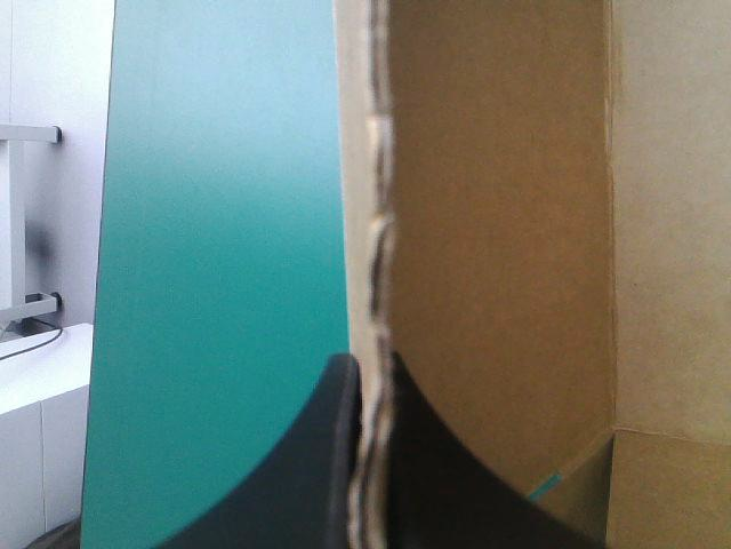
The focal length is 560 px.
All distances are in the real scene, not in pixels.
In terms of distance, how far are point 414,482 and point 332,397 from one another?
2.7 centimetres

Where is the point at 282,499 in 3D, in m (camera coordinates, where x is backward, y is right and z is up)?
(-0.068, -0.009, -0.030)

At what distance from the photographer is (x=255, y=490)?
70mm

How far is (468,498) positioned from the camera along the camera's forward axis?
6.8 cm

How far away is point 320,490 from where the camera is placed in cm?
7.0

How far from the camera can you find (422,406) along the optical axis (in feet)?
0.303

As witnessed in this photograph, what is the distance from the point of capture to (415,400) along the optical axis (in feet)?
0.308

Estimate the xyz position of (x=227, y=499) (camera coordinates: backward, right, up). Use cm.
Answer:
(-6.9, -1.6, -3.1)

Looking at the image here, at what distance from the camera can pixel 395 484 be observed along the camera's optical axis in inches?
2.88

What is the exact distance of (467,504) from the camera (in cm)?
6.6

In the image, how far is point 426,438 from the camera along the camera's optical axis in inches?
3.25
